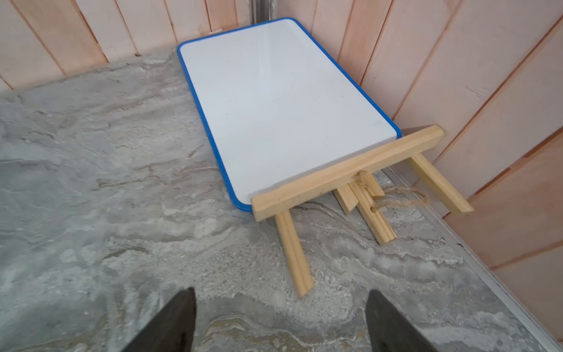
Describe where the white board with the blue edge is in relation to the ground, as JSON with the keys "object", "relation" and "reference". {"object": "white board with blue edge", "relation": "on", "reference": "floor"}
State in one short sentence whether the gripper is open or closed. The gripper is open.
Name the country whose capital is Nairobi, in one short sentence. Nairobi is the capital of Kenya.
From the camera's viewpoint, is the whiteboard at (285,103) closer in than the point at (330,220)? no
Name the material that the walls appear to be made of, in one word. Wood
